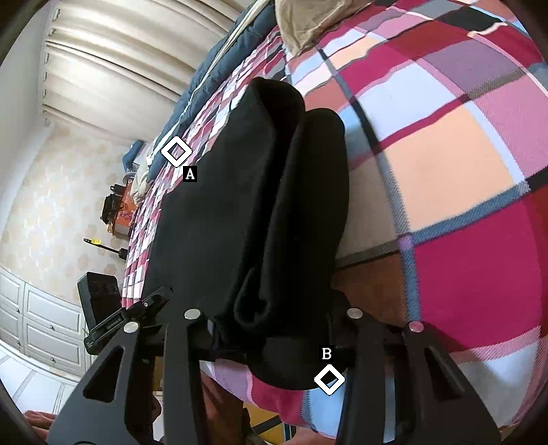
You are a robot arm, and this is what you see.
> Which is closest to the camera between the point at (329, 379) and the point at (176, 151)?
The nearer one is the point at (329, 379).
